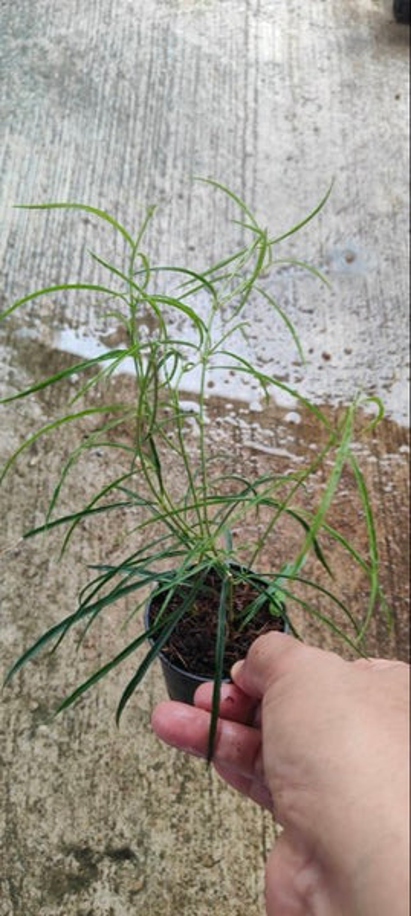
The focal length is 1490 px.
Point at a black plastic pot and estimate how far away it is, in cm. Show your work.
Location: (182, 675)
Edges: (162, 670), (286, 631)
Size in pixels = √((286 − 162)² + (670 − 631)²) = 130 px
Physical size ≈ 6.5 cm
Depth = focal length × physical size ÷ size in pixels = 1490 × 6.5 ÷ 130 = 74.5 cm
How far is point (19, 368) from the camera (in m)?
0.954
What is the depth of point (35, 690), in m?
0.821
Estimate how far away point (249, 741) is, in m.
0.683
